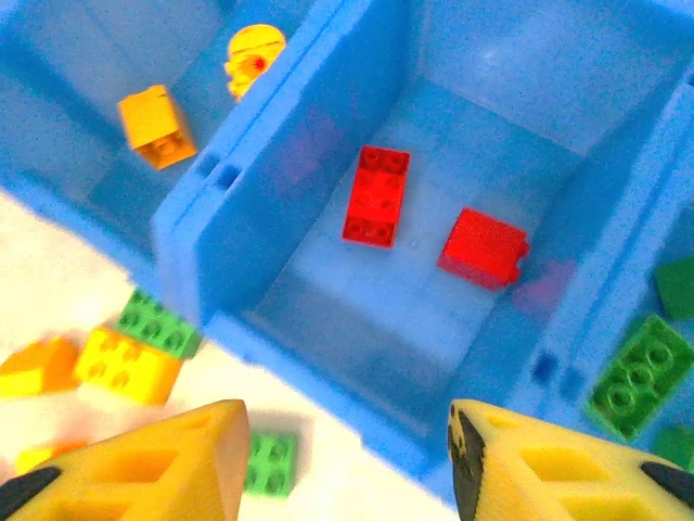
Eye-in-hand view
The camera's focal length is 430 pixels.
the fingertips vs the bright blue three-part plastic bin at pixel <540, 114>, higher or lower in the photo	lower
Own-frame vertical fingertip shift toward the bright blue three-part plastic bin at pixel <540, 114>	up
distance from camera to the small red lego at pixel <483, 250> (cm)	23.9
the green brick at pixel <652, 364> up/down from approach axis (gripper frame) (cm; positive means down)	7.6
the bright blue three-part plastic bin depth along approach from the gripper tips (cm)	20.8
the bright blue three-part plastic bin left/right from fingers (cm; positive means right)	12.0
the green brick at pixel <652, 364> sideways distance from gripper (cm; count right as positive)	16.4
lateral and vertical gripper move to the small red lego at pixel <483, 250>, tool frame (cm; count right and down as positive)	7.7, 2.7
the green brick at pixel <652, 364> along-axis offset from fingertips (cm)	11.2
